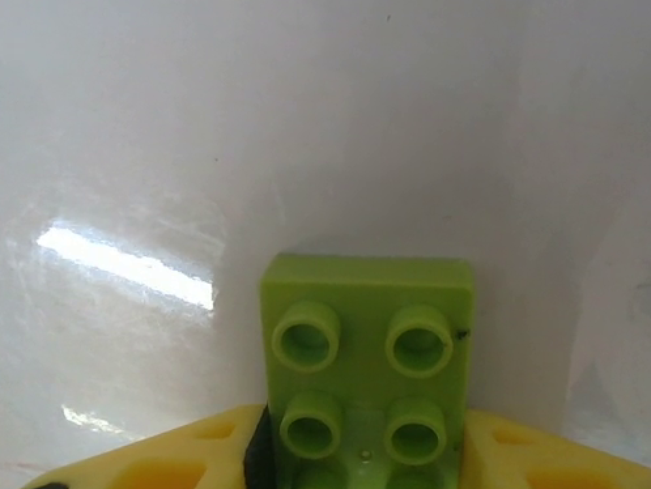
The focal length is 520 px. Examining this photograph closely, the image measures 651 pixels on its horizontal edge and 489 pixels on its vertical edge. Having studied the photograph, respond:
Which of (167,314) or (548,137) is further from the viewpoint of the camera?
(167,314)

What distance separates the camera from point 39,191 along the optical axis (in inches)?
3.40

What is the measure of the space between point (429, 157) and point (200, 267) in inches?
1.63

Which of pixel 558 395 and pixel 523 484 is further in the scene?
pixel 558 395

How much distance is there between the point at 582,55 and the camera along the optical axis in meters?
0.066

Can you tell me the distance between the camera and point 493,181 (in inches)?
2.91

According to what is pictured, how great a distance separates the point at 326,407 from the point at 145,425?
0.142 ft

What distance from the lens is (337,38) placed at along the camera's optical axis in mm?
71

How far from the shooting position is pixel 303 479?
0.279 feet

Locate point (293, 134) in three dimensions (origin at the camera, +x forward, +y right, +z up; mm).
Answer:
(76, -5, 16)

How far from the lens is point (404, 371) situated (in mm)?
73

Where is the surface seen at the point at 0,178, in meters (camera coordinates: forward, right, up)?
(0.087, -0.053, 0.011)

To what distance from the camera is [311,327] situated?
77 millimetres

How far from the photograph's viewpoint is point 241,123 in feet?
0.253

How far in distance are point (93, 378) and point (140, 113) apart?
52 millimetres

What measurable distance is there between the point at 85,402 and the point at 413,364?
0.067 m

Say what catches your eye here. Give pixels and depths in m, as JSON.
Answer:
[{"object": "lime green lego brick", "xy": [367, 373], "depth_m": 0.079}]
